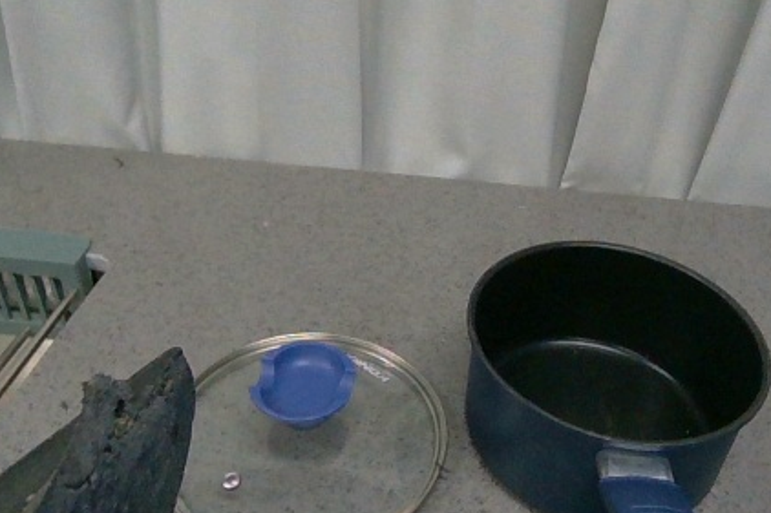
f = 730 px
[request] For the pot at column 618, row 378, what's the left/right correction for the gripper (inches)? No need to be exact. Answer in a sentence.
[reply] Centering the tool tip on the pot at column 618, row 378 calls for a sideways translation of 5 in to the right.
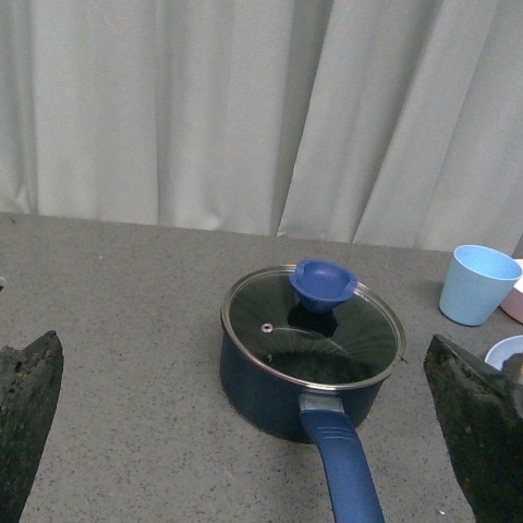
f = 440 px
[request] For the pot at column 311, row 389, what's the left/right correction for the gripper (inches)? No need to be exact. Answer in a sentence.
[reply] Centering the tool tip on the pot at column 311, row 389 calls for a sideways translation of 3 in to the right.
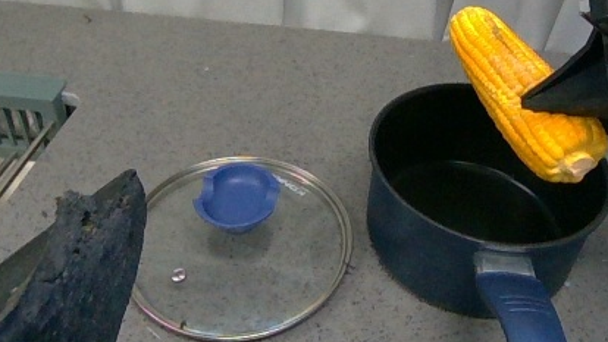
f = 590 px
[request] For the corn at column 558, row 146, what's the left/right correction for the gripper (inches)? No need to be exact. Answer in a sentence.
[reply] Centering the tool tip on the corn at column 558, row 146 calls for a sideways translation of 5 in to the right.
